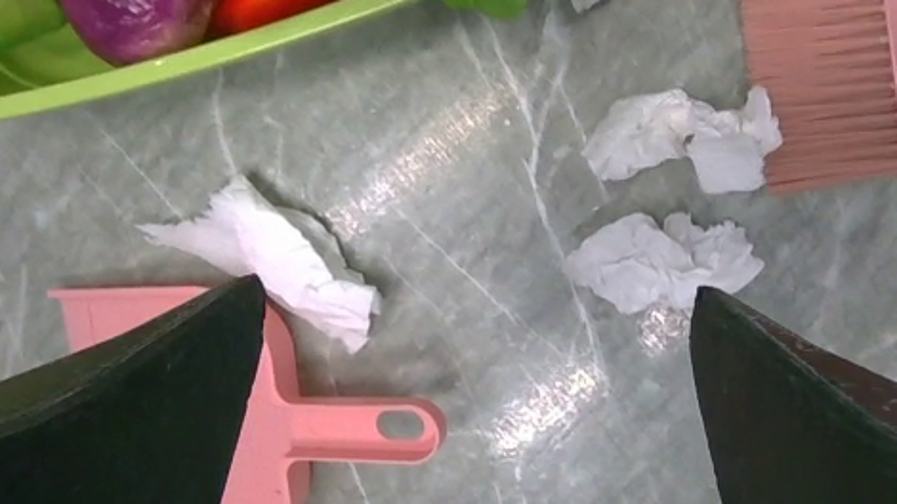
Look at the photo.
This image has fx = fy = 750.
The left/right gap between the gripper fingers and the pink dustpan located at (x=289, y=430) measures 95 mm left.
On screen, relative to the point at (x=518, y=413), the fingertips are higher.
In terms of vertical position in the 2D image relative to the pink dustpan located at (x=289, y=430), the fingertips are further up.
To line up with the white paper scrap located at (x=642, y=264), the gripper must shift right.
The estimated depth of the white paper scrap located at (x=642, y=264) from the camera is 332 mm.
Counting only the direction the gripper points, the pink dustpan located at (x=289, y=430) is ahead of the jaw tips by 59 mm.
